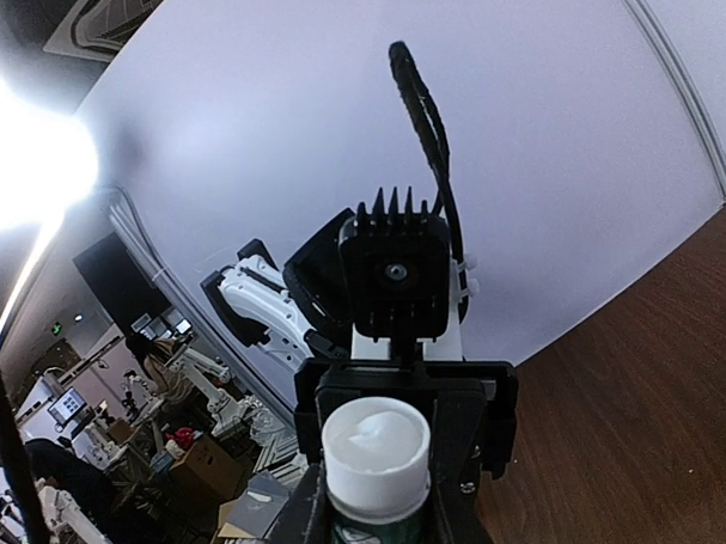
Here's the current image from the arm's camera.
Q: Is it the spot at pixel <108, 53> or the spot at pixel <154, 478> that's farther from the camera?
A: the spot at pixel <154, 478>
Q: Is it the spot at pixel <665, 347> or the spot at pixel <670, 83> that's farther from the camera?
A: the spot at pixel <670, 83>
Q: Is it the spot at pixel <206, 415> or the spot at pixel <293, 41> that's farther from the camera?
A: the spot at pixel <206, 415>
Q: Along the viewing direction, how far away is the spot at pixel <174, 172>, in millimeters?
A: 676 millimetres
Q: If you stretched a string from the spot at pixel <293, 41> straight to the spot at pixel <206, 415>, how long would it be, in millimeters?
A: 3196 millimetres
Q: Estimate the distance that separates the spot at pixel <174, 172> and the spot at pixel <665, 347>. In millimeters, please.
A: 848 millimetres
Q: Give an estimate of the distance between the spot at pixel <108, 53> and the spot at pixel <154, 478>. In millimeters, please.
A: 3033 millimetres
